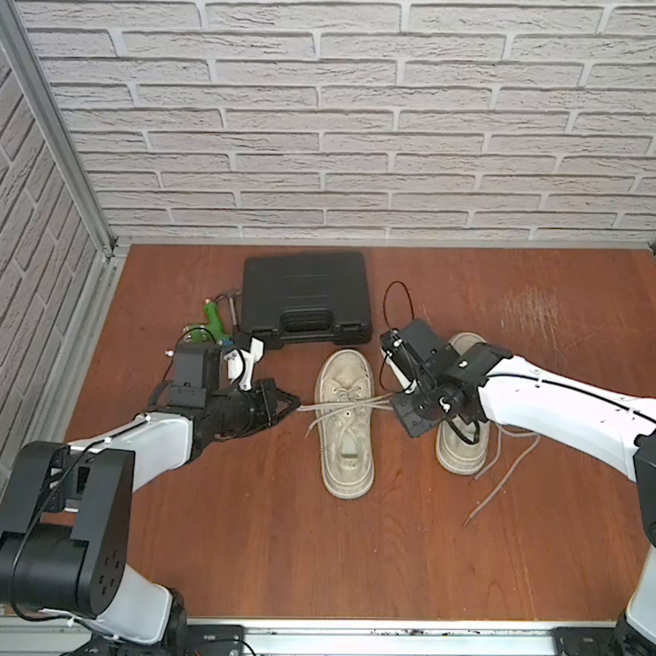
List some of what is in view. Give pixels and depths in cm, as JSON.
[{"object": "black plastic tool case", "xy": [321, 293], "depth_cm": 107.8}]
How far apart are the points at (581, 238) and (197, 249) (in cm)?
82.3
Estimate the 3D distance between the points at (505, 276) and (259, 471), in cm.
61.5
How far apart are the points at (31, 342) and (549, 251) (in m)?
1.005
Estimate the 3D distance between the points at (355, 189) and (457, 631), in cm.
78.1
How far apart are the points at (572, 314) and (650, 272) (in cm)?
21.9
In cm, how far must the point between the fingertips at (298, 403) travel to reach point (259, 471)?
12.3
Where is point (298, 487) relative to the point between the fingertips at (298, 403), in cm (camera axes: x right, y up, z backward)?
0.2, -12.7, 1.6
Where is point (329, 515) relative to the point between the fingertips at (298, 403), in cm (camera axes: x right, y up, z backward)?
5.0, -16.1, 4.1
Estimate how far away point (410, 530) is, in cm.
86.4
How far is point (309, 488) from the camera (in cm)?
89.8
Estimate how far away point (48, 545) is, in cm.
45.6
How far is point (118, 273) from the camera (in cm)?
118.9
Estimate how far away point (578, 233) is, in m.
1.258
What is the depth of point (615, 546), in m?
0.853
